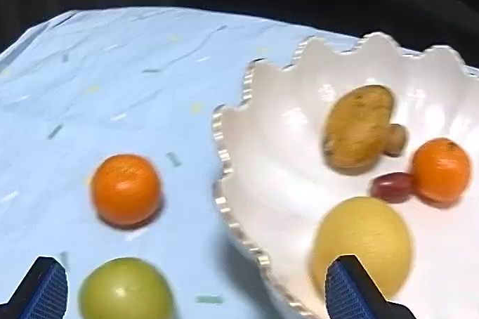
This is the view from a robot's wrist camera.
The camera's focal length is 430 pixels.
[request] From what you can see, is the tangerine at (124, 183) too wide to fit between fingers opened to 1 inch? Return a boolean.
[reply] true
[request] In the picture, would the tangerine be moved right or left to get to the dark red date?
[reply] right
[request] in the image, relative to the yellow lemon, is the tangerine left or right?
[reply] left
